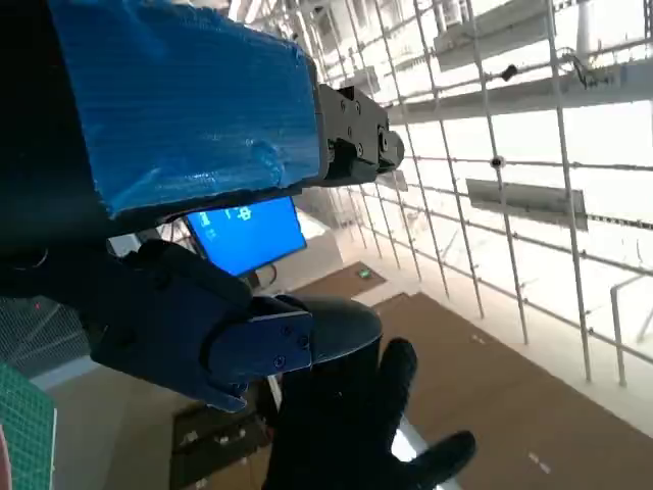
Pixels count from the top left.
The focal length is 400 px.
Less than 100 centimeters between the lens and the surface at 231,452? no
